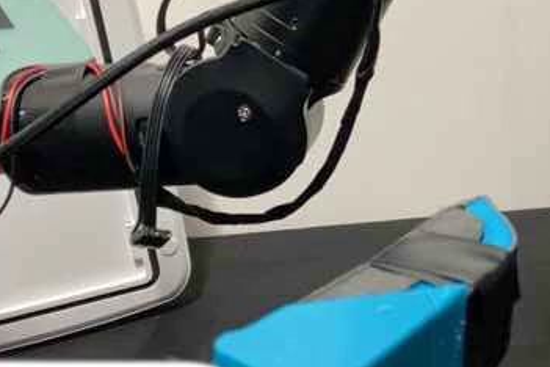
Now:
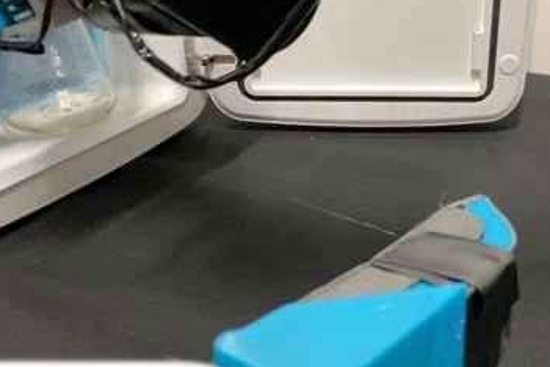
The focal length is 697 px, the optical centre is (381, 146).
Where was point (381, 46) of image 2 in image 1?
[34, 258]
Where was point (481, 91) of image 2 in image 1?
[149, 276]
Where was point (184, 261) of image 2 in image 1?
out of view
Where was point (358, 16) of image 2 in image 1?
[1, 236]
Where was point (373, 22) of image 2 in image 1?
[20, 238]
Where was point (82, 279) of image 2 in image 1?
out of view
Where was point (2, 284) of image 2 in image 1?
out of view
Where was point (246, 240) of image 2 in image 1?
out of view
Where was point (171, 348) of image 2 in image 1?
out of view
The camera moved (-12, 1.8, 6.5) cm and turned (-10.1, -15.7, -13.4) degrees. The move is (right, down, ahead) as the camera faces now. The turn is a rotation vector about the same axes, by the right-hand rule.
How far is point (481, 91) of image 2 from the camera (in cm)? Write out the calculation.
In image 1: (149, 276)
Lens distortion: small
Without the rotation = (149, 276) rotated by (10.1, 15.7, 13.4) degrees = (340, 117)
Shift in x = 340 − 481 = -141 px
Pixels from centre = 340 − 381 = -41 px
Depth = (focal length × move right − pixels from centre × move ahead) / shift = (697 × (-12) − (-41) × 6.5) / (-141) = (-8364 − (-266.5)) / (-141) = -8097.5 / (-141) = 57.4 cm
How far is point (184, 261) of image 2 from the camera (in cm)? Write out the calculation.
In image 1: out of view, so can't triangulate
Estimated depth ≈ 42.0 cm
